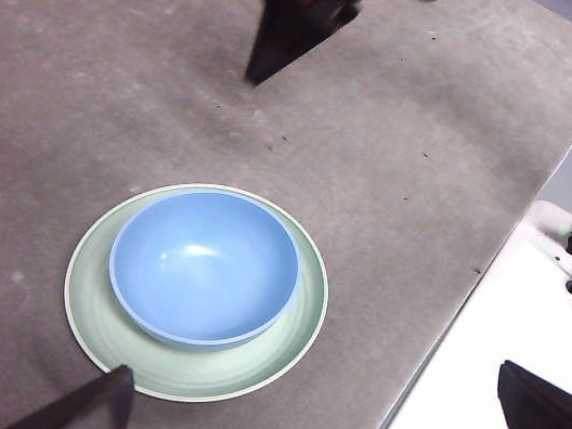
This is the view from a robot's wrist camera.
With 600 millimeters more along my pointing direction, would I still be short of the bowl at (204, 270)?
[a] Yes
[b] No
[b]
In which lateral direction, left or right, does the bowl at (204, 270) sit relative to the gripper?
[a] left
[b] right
[a]
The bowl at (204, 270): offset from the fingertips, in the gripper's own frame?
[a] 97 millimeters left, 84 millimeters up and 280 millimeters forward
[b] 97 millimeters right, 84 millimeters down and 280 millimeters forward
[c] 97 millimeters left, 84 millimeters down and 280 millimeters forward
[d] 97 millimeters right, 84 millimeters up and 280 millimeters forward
[c]
